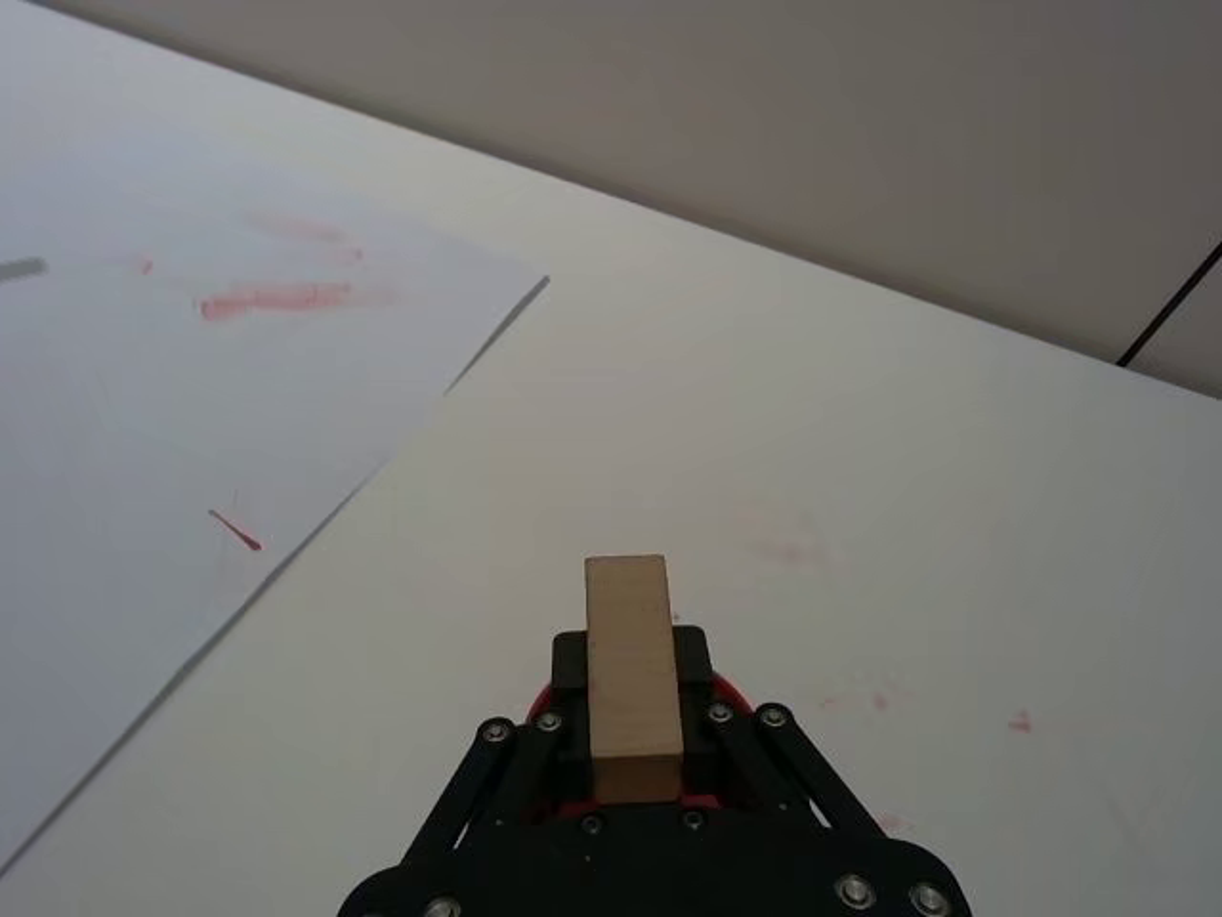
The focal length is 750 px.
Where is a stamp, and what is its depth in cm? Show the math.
Pixel: (631, 658)
Opposite edges: (587, 681), (676, 676)
Apparent size = sqrt((676 - 587)^2 + (681 - 676)^2) = 89 px
Actual size ≈ 1.8 cm
Distance from the camera = focal length * actual size / apparent size = 750 * 1.8 / 89 = 15.2 cm
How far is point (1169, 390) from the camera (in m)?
0.358
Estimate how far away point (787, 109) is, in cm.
36.4
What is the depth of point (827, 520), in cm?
27.6
